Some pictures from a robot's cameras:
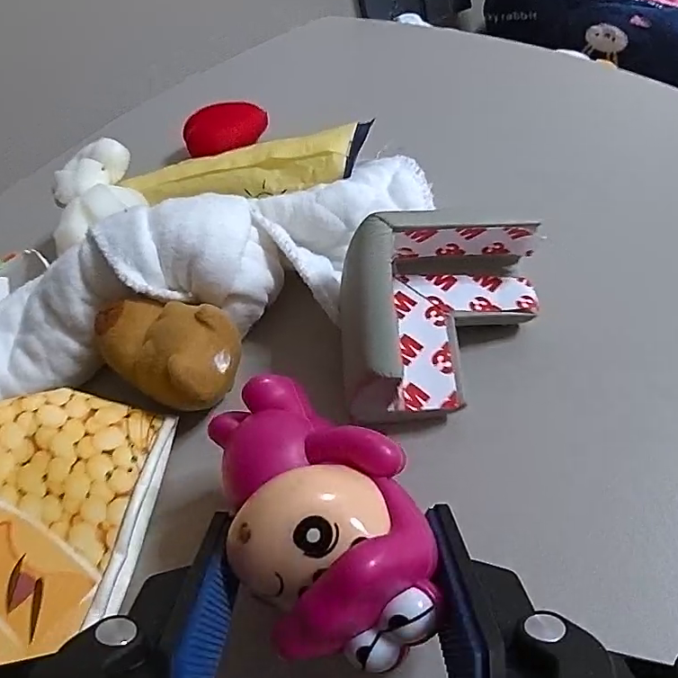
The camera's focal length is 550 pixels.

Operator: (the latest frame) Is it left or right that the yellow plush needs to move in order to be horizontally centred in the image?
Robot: right
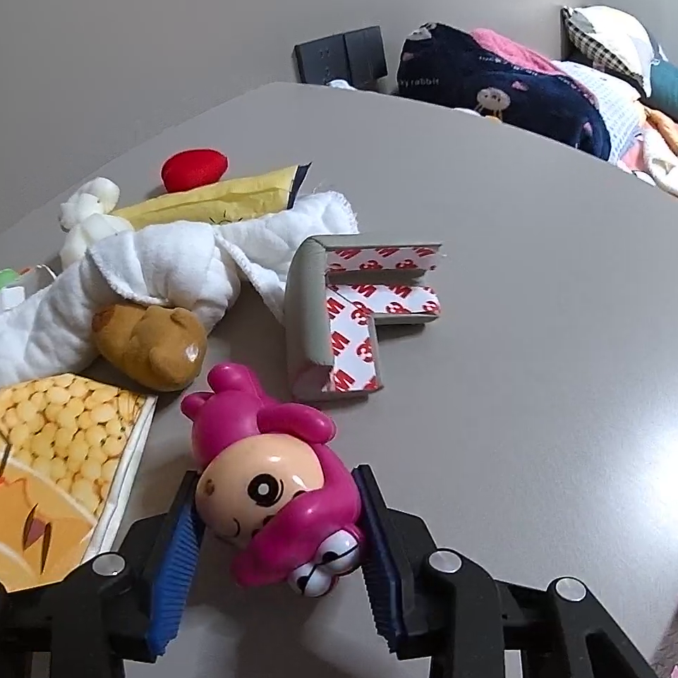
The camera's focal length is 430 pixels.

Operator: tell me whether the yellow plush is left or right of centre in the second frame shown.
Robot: left
